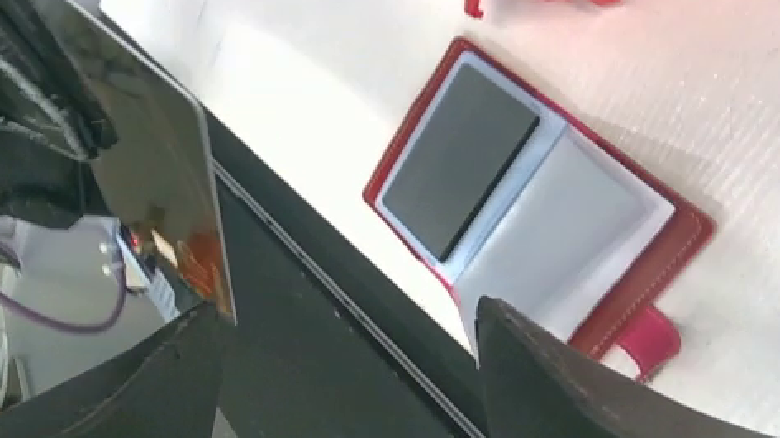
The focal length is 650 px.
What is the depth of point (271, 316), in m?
0.427
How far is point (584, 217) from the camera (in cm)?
27.0
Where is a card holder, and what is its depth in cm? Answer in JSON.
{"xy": [577, 235], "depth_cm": 27.1}
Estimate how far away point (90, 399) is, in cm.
8.7
